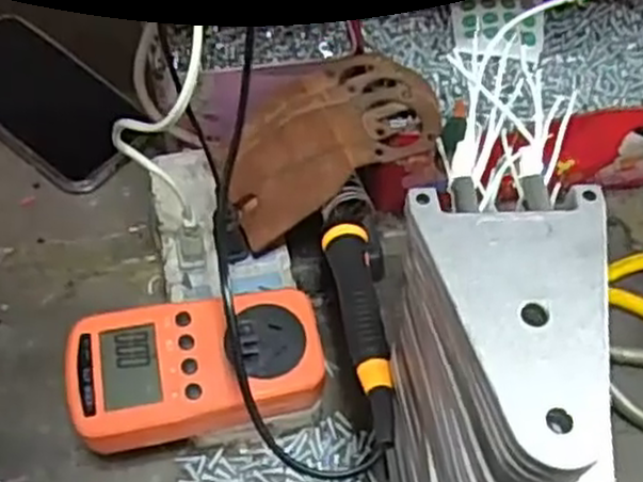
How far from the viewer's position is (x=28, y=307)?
493 millimetres

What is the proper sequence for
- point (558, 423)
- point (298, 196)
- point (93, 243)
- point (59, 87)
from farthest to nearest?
1. point (59, 87)
2. point (93, 243)
3. point (298, 196)
4. point (558, 423)

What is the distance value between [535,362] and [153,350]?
0.756ft

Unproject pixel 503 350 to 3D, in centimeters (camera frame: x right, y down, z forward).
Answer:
(5.7, 3.4, 25.0)

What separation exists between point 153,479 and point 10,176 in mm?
228

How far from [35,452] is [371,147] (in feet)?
0.828

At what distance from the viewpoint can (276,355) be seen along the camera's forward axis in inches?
16.41

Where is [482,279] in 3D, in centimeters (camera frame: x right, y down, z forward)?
(5.3, 1.3, 26.6)

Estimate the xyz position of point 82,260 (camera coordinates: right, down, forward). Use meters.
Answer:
(-0.151, 0.012, 0.513)

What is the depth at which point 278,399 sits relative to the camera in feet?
1.324

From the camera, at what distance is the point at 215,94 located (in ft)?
1.679

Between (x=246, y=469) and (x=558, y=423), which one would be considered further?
(x=246, y=469)

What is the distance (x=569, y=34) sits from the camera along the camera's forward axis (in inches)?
21.47

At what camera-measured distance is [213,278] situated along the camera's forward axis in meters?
0.475

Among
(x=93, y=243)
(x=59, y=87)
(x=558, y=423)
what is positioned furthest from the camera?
(x=59, y=87)

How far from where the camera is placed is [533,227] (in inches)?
10.99

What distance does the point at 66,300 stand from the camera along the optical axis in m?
0.499

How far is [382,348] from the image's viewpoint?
0.383 meters

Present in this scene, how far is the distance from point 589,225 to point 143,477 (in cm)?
28.6

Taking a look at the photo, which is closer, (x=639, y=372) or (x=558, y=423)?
(x=558, y=423)

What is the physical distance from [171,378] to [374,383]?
104 millimetres

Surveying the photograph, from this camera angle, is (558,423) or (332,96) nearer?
(558,423)

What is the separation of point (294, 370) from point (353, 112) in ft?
0.510
